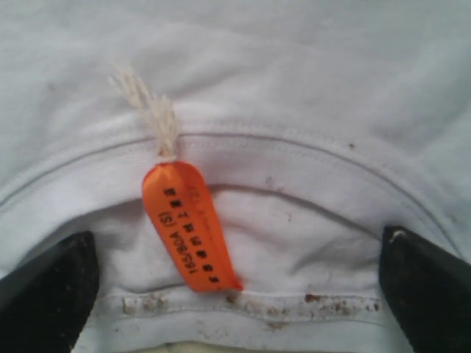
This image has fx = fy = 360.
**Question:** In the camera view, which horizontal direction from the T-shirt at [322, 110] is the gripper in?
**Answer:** left

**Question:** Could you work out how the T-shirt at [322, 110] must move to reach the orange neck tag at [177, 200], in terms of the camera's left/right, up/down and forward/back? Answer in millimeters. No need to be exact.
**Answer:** left: 43, down: 26 and back: 8

